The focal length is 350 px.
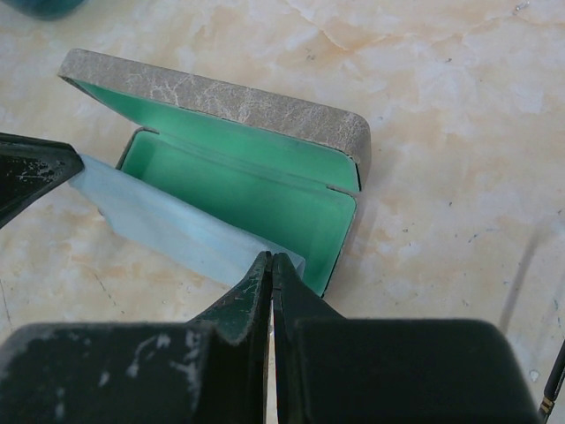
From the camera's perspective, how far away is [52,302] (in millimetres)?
242

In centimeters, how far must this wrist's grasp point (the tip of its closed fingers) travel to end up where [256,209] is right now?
7.3

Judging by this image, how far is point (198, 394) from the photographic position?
30 mm

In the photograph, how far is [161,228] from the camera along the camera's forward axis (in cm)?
18.9

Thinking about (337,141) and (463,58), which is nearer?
(337,141)

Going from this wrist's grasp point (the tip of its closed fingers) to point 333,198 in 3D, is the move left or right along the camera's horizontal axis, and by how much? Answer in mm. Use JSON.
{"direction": "right", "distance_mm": 33}

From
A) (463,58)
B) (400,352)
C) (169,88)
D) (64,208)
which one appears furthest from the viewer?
(64,208)

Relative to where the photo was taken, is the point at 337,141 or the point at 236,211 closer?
the point at 337,141

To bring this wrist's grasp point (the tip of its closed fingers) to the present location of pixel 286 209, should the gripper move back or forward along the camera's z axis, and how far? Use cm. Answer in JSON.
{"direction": "forward", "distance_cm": 6.3}

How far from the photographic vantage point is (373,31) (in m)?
0.227

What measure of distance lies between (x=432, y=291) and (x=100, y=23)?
0.327 meters

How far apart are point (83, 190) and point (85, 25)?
0.188 metres

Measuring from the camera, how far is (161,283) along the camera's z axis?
225 millimetres

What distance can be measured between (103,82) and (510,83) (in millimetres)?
221

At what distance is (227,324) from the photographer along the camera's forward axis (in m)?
0.076

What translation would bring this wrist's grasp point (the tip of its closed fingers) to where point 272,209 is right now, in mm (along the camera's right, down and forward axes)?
(-3, -23, 65)

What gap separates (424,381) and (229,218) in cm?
19.5

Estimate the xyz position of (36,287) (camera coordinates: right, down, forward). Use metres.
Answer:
(-0.178, 0.053, 0.248)

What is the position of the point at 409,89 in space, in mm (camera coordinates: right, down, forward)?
(78, -77, 213)

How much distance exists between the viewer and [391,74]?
0.217m

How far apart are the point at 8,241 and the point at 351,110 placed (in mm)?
273

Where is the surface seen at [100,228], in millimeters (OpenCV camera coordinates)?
(-130, 10, 246)

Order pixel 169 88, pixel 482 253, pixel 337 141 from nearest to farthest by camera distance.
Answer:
pixel 337 141
pixel 169 88
pixel 482 253

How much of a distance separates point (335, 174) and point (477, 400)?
0.150m

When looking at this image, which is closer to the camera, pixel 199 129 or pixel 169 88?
pixel 169 88

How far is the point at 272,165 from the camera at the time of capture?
7.83 inches

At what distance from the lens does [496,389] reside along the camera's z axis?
0.101ft
